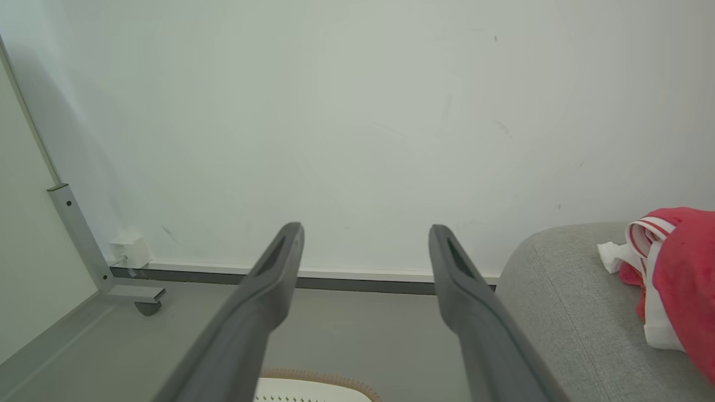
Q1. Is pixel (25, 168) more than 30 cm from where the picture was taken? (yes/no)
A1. Yes.

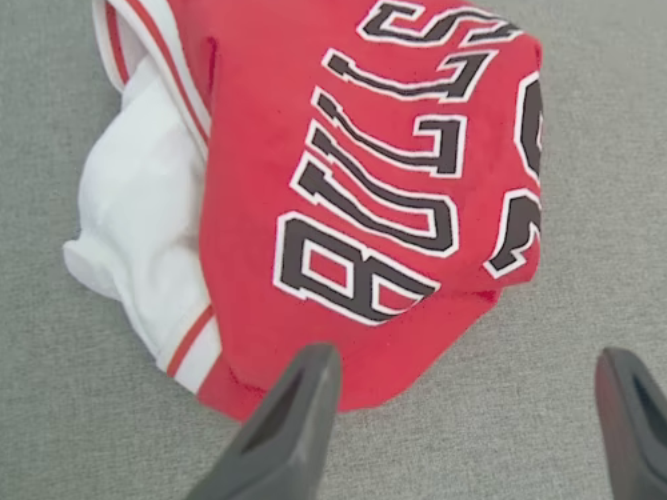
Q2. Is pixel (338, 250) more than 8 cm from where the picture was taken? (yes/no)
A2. Yes.

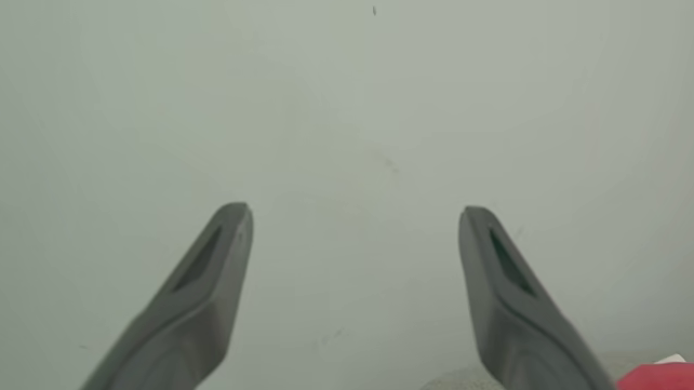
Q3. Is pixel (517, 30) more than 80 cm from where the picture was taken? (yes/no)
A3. No.

